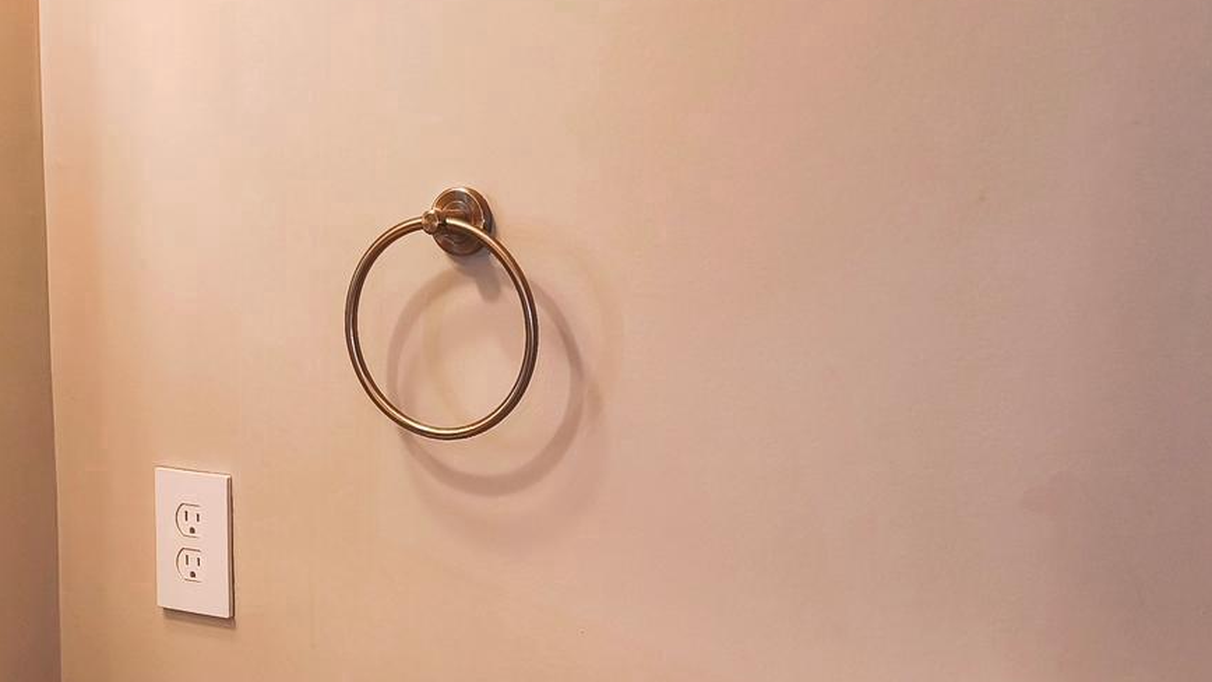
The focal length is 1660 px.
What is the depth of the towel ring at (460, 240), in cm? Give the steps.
Edges: (450, 187), (450, 443)
Real size ~ 19.4 cm
Apparent size = 443 - 187 = 256 px
Distance = focal length * real size / apparent size = 1660 * 19.4 / 256 = 125.8 cm
